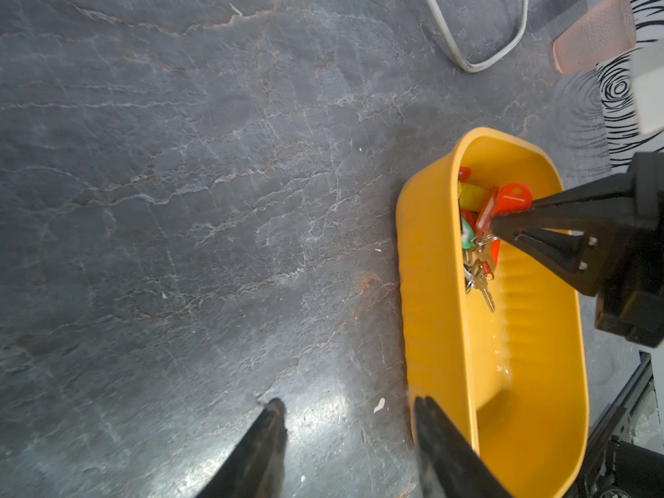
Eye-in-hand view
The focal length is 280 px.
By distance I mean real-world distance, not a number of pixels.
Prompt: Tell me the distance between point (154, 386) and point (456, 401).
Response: 158 millimeters

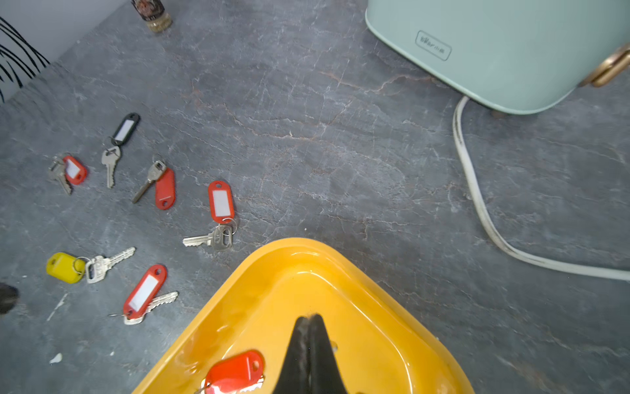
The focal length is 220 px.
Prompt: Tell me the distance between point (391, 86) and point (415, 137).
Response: 71 millimeters

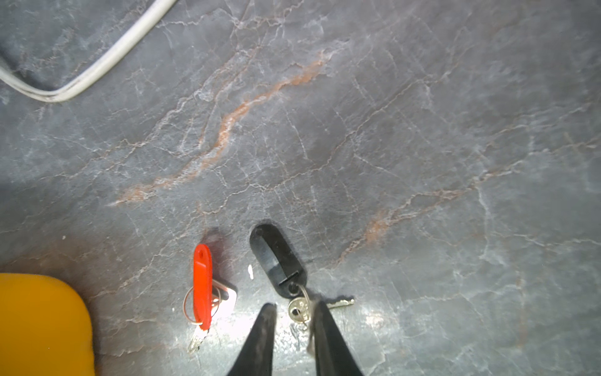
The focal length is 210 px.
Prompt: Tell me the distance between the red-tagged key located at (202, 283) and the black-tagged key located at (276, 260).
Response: 47 millimeters

